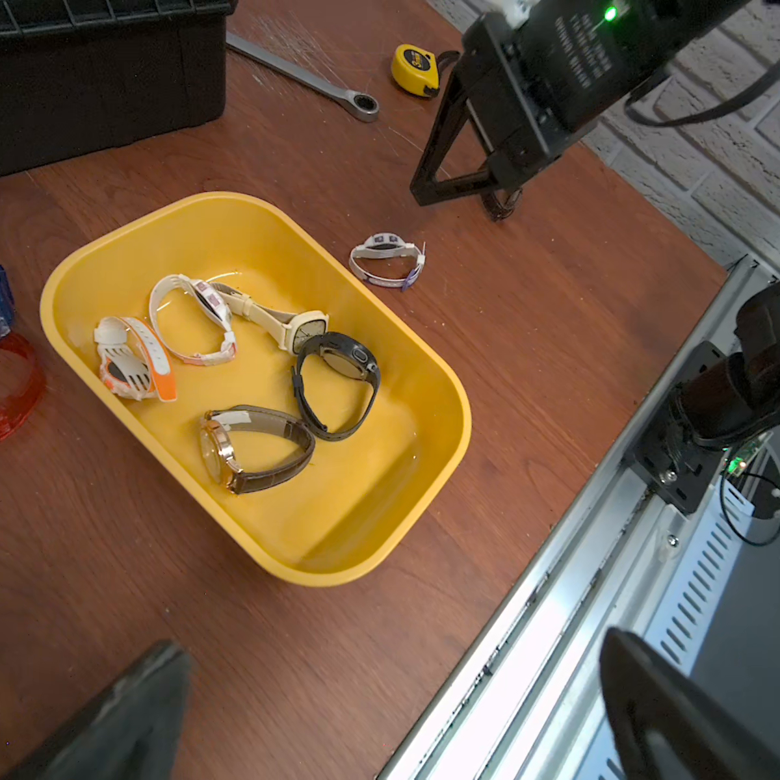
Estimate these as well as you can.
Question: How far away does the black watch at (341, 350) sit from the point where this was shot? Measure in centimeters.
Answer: roughly 30.5 centimetres

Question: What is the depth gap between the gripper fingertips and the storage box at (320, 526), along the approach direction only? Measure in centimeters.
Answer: roughly 15.8 centimetres

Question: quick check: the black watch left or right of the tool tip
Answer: left

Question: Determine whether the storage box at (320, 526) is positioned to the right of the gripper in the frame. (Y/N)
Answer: N

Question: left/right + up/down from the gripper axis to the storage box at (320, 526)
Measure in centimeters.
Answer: 5.4 centimetres left, 11.4 centimetres down

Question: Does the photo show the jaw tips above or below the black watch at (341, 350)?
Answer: below

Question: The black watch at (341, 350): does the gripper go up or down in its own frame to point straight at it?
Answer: down

